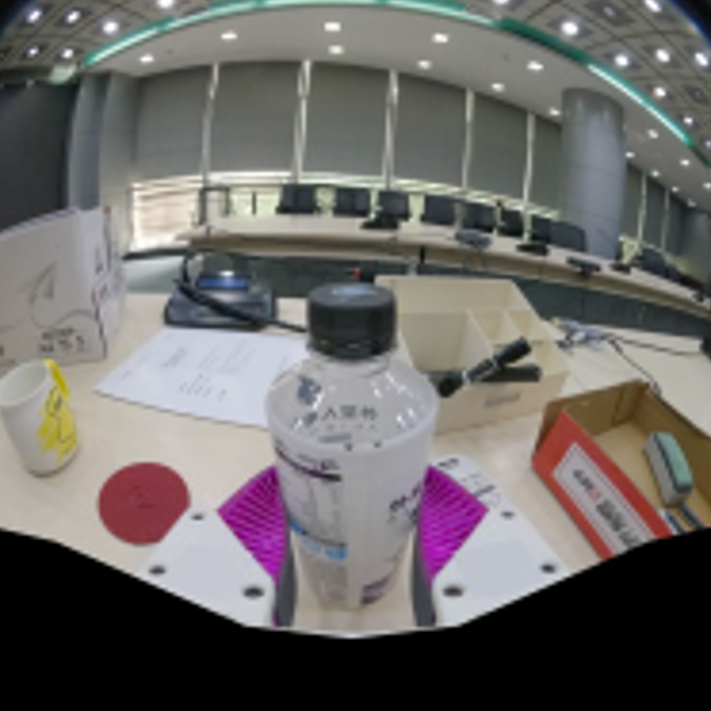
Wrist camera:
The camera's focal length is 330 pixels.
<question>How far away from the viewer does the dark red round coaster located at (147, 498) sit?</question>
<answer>0.22 m.</answer>
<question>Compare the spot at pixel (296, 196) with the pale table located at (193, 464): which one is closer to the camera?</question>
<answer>The pale table located at (193, 464).</answer>
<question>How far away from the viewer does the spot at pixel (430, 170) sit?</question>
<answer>4.55 m.</answer>
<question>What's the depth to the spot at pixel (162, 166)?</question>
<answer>3.73 m.</answer>
